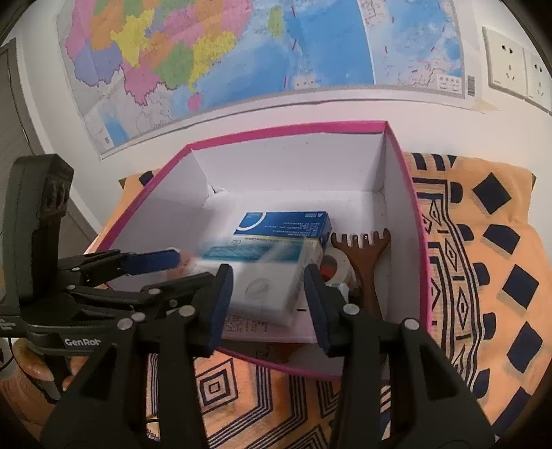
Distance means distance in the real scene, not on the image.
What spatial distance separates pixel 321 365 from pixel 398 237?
128 millimetres

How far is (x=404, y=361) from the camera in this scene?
47 millimetres

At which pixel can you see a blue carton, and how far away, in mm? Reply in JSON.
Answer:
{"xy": [283, 223], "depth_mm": 227}

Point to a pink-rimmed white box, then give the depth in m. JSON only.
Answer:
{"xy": [407, 193], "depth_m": 0.131}

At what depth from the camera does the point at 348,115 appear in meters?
0.24

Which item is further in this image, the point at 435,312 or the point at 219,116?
the point at 219,116

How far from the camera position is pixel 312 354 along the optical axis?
6.03 inches

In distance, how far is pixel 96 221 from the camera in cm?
108.9

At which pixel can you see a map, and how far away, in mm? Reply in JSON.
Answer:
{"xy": [242, 52], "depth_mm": 223}

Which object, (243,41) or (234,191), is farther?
(234,191)

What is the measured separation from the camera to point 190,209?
32.9 cm

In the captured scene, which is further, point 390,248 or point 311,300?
point 390,248

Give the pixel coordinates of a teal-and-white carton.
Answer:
(262, 273)

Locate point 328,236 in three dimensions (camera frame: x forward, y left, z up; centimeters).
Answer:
(21.5, -6.3, -2.0)

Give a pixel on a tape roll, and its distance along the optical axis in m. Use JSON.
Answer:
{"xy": [340, 264], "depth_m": 0.186}

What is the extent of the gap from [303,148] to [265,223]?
4.18 inches

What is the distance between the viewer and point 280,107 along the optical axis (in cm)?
26.9

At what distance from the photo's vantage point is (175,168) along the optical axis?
0.29 m

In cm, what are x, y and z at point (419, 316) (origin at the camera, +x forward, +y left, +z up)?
(7.6, -7.4, -4.9)

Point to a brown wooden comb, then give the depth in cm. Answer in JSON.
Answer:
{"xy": [362, 256], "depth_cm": 19.5}

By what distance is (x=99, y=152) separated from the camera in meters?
0.52

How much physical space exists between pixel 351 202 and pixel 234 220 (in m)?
0.17

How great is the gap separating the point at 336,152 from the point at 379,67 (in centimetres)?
12.7
